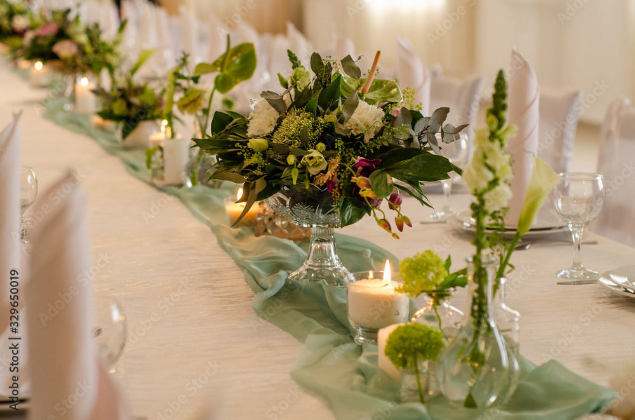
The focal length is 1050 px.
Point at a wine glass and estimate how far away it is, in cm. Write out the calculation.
Location: (578, 212)
Endpoints: (576, 278), (580, 172)
Size in the image = √((580 - 576)² + (278 - 172)²) = 106 px
Physical size ≈ 18.4 cm
Depth = focal length · physical size / size in the image = 1050 · 18.4 / 106 = 182.3 cm
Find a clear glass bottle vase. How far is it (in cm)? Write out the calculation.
Location: (477, 348)
Endpoints: (475, 408), (484, 258)
Size in the image = √((484 - 475)² + (408 - 258)²) = 150 px
Physical size ≈ 19.1 cm
Depth = focal length · physical size / size in the image = 1050 · 19.1 / 150 = 133.7 cm
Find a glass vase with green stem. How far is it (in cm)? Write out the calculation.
Location: (477, 330)
Endpoints: (472, 406), (500, 71)
Size in the image = √((500 - 472)² + (406 - 71)²) = 336 px
Physical size ≈ 42.5 cm
Depth = focal length · physical size / size in the image = 1050 · 42.5 / 336 = 132.8 cm
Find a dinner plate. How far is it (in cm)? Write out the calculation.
Location: (535, 229)
Endpoints: (447, 220), (568, 228)
Size in the image = √((568 - 447)² + (228 - 220)²) = 121 px
Physical size ≈ 24.3 cm
Depth = focal length · physical size / size in the image = 1050 · 24.3 / 121 = 210.9 cm
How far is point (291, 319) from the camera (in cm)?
167.9
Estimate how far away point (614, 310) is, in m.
1.705
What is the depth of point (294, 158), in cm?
161.7
